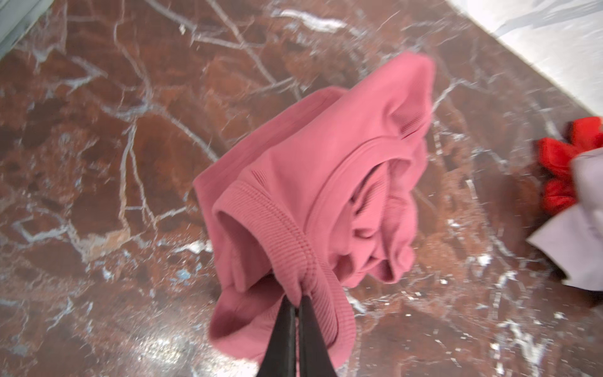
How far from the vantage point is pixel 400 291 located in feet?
0.801

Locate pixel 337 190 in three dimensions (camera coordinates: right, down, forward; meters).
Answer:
(0.026, 0.002, 0.151)

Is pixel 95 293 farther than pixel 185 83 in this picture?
No

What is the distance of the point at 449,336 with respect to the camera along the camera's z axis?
253 mm

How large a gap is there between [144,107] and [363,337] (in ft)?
1.008

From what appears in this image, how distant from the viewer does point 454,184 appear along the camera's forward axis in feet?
0.965

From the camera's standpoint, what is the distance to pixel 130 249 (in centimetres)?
17.9

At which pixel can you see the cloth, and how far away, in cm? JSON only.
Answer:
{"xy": [326, 182], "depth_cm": 15.0}

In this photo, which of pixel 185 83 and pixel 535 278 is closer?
pixel 185 83

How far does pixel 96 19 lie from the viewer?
0.655 feet

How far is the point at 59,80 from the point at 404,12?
42.4 centimetres

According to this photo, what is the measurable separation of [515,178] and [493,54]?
0.208m

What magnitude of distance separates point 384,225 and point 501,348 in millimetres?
260

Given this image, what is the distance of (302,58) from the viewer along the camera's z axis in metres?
0.257

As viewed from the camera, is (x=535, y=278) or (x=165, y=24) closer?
(x=165, y=24)

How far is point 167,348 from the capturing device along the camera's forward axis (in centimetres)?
17.5

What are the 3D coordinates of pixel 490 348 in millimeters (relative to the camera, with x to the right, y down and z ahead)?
(241, 190, 267)

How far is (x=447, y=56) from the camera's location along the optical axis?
333mm
